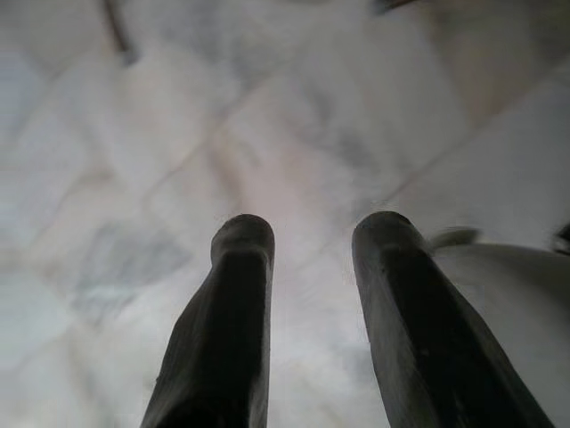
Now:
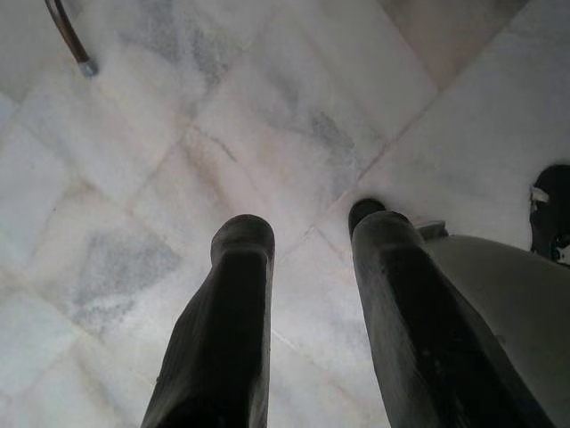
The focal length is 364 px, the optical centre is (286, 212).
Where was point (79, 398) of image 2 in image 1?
[64, 385]
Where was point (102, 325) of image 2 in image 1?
[100, 315]
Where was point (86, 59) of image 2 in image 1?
[126, 49]
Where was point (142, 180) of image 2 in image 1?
[162, 175]
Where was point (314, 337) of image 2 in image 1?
[313, 358]
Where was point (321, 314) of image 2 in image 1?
[322, 335]
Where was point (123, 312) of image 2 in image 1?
[123, 304]
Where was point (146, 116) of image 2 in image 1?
[176, 112]
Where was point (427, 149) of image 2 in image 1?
[453, 185]
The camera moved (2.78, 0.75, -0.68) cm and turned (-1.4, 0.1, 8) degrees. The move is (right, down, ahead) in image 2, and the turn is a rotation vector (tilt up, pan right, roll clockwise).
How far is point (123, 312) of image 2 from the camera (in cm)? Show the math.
In image 1: (123, 304)
Lens distortion: small
Without the rotation = (123, 304) rotated by (1.4, -0.1, -8) degrees = (137, 316)
Disparity in x = 137 − 123 = 14 px
Pixels from centre = 137 − 286 = -149 px
Depth = (focal length × move right − pixels from centre × move ahead) / disparity = (364 × 2.78 − (-149) × (-0.68)) / 14 = (1011.92 − 101.32) / 14 = 910.6 / 14 = 65.0 cm
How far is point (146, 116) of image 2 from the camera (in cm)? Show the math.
In image 1: (176, 112)
Lens distortion: small
Without the rotation = (176, 112) rotated by (1.4, -0.1, -8) degrees = (161, 119)
Disparity in x = 161 − 146 = 15 px
Pixels from centre = 161 − 286 = -125 px
Depth = (focal length × move right − pixels from centre × move ahead) / disparity = (364 × 2.78 − (-125) × (-0.68)) / 15 = (1011.92 − 85) / 15 = 926.92 / 15 = 61.8 cm
